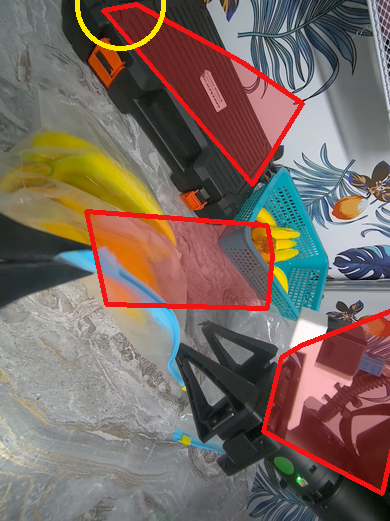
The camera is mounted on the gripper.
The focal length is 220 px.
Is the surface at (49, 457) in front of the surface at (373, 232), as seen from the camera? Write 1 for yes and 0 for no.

1

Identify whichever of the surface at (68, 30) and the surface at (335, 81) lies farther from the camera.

surface at (335, 81)

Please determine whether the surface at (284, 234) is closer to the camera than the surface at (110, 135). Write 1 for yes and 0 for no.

0

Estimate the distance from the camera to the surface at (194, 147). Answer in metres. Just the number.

0.38

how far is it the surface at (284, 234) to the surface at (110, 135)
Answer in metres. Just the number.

0.43

